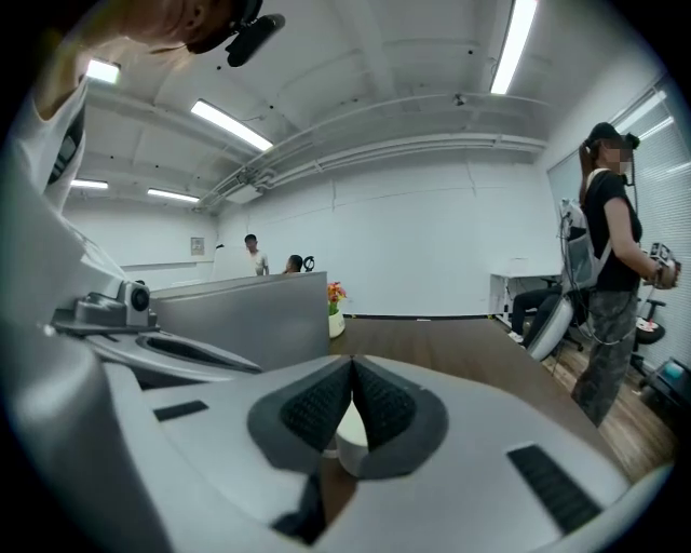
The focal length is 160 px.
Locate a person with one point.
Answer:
(609,282)

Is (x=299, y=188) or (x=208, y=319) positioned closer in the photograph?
(x=208, y=319)

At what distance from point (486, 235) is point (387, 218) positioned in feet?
5.39

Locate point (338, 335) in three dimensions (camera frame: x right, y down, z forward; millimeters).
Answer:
(-54, 216, 576)

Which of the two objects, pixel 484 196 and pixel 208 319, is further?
pixel 484 196

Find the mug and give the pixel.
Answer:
(350, 440)

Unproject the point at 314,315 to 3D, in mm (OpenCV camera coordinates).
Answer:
(-84, 86, 346)

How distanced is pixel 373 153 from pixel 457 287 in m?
2.48

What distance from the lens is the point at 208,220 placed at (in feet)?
13.13

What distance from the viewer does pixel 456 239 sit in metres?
2.29

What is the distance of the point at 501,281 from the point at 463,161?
2.08 meters

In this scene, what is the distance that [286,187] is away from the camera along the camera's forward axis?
3295 mm

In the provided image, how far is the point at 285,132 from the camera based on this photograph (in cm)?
232.0

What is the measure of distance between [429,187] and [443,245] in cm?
100.1

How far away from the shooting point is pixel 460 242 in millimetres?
2268

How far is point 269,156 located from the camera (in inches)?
105.56

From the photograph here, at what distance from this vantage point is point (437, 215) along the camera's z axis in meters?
2.35

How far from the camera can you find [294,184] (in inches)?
126.79

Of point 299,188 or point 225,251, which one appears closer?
point 225,251
